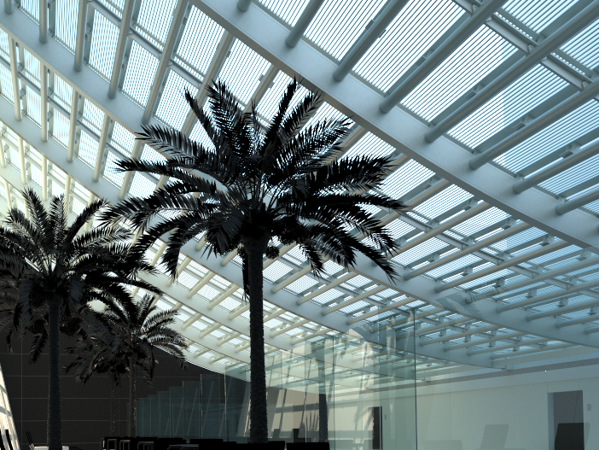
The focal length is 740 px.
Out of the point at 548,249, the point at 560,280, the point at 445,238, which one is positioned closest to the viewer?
the point at 560,280

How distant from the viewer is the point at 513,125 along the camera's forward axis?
521 inches

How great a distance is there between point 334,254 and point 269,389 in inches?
116

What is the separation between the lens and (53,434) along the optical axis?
53.1 feet

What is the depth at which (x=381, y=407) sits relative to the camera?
365 inches

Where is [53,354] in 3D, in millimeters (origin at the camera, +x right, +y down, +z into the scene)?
(-5681, 2904, 16731)

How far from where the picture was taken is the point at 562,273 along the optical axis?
23.3 ft

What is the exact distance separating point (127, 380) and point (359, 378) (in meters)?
32.1

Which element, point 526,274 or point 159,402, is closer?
point 526,274

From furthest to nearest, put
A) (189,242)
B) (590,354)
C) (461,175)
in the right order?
(189,242) > (461,175) > (590,354)

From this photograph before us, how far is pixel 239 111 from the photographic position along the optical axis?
1246 centimetres

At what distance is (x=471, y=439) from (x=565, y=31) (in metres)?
5.50

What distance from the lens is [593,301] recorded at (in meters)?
6.68

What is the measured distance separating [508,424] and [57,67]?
1448 centimetres

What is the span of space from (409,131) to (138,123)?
24.9 feet

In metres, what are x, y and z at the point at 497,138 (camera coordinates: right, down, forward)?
(3.38, -1.41, 13.72)

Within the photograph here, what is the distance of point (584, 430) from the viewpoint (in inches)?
256

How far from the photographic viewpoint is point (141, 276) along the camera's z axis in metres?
29.9

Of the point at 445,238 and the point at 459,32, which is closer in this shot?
the point at 459,32

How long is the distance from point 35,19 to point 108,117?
2.65 meters

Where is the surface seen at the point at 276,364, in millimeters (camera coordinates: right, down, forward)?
(-443, 2757, 14857)

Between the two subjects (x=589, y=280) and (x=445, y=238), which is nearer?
(x=589, y=280)

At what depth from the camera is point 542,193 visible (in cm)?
1440
